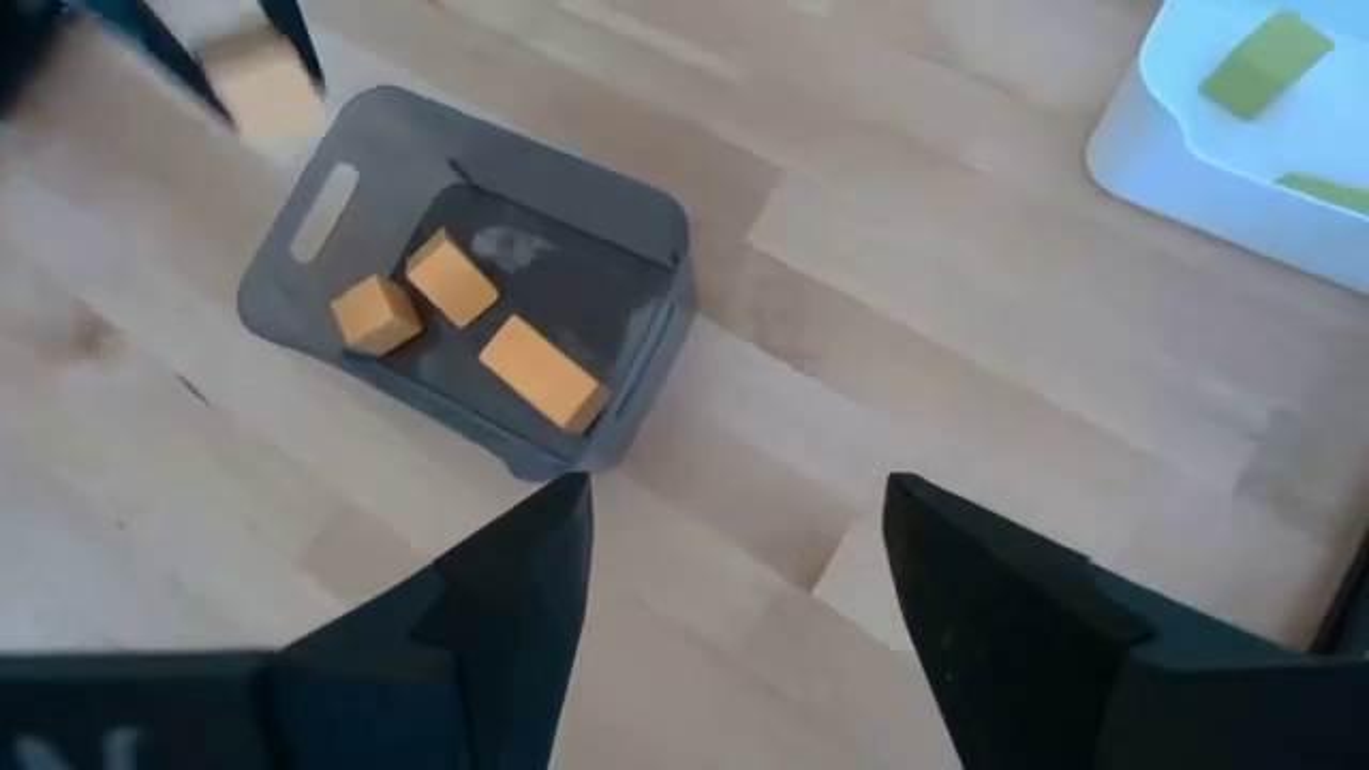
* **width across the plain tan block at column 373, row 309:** 3.8 cm
